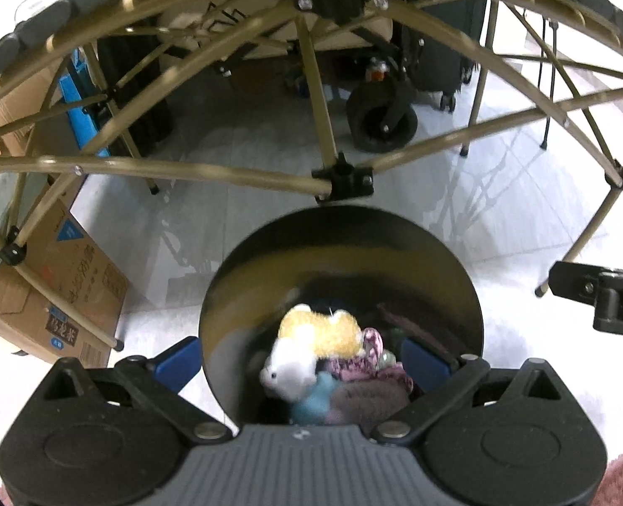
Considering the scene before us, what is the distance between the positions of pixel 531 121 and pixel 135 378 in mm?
312

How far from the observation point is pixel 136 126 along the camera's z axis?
621mm

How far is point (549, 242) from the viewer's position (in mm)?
571

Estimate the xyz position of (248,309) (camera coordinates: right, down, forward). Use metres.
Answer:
(-0.066, 0.059, 0.317)

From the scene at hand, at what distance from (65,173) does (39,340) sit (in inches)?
12.24

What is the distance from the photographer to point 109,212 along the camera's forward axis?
0.721 metres

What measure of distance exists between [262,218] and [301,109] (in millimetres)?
466

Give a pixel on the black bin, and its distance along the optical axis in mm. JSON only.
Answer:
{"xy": [341, 233], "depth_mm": 305}

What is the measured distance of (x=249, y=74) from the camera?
1.065m

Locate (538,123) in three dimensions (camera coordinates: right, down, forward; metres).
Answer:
(0.850, -0.490, 0.868)

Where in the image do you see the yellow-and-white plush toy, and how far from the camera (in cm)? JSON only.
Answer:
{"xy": [314, 342], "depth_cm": 36.0}

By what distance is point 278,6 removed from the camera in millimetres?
135

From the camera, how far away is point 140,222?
68.7cm

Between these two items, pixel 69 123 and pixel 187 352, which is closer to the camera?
pixel 187 352

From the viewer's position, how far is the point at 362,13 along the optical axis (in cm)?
13.4

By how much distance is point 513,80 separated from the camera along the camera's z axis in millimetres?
163

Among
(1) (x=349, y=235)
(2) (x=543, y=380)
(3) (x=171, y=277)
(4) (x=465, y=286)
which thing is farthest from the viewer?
(3) (x=171, y=277)

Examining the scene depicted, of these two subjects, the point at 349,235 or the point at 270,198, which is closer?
the point at 349,235

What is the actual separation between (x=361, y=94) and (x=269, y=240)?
0.557 metres
